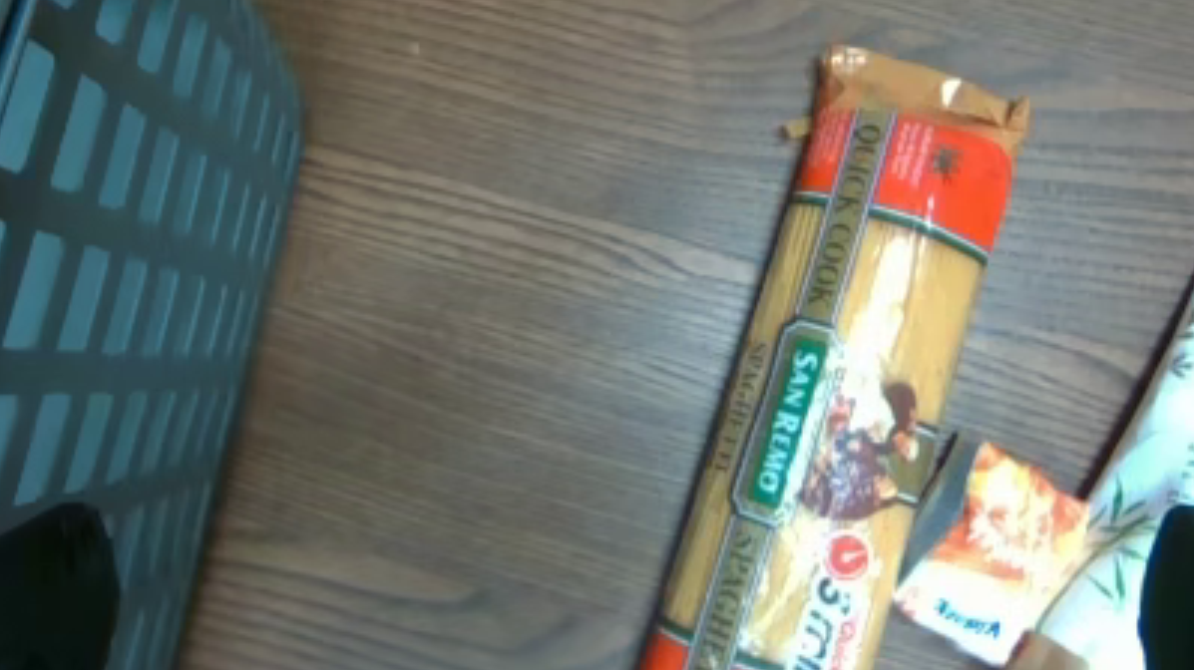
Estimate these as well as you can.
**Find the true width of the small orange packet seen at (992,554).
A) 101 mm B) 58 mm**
B

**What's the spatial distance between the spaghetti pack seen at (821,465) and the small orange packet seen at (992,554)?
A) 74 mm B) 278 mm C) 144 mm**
A

